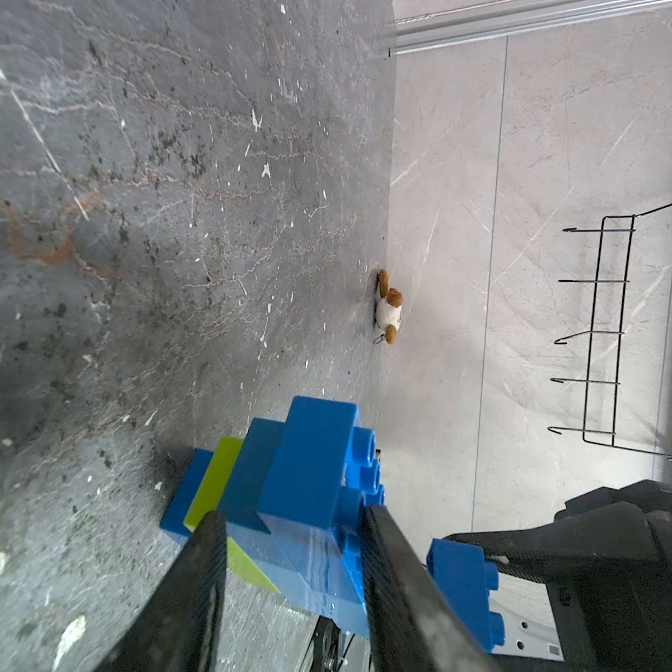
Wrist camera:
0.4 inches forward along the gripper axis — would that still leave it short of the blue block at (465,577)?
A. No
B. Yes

B

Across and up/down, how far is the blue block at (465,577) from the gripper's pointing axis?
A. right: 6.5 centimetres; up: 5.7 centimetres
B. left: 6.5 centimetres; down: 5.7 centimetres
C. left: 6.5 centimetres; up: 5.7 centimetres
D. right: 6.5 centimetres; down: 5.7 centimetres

D

